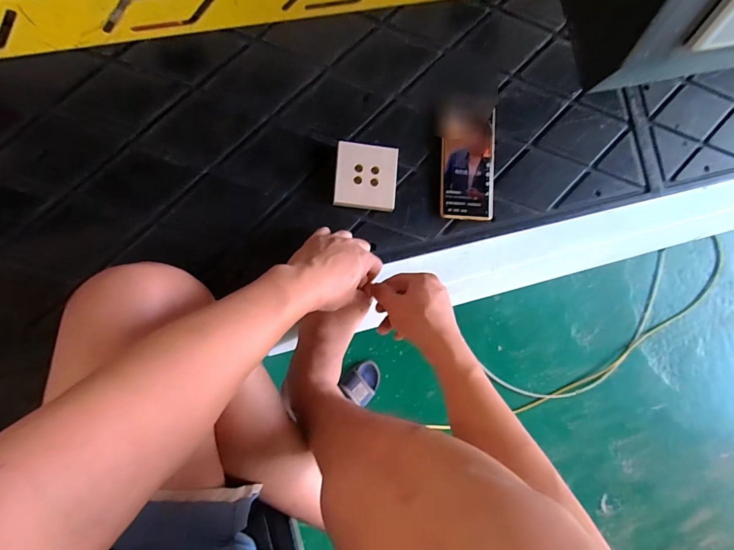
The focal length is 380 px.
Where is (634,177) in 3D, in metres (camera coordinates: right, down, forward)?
(0.415, -0.151, 0.592)

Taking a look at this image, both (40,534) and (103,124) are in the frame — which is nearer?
(40,534)

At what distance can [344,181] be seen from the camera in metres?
0.50

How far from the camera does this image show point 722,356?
1.62m

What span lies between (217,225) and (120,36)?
253 mm

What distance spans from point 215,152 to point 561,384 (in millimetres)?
1502

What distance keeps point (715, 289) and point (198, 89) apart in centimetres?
204.7

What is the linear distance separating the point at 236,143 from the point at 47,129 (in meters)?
0.22

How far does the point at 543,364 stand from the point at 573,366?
134 millimetres

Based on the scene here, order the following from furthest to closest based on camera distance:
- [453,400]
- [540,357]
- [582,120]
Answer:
[540,357], [582,120], [453,400]

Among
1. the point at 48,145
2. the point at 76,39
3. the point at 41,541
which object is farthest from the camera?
the point at 48,145

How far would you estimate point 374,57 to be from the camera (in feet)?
1.74

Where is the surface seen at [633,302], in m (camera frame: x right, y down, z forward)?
(1.079, 0.110, 1.547)

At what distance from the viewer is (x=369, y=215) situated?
0.52 m

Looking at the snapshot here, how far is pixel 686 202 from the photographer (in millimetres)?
659

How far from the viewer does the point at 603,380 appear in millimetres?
1522

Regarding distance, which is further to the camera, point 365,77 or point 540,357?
point 540,357

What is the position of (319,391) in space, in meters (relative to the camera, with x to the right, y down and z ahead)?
(-0.056, 0.138, 0.453)

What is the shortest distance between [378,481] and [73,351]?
0.27 meters

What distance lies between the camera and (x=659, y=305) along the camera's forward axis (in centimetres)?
156.4

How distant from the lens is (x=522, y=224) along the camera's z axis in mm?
562

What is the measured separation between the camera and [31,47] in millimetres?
252

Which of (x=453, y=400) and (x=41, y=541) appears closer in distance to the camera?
(x=41, y=541)
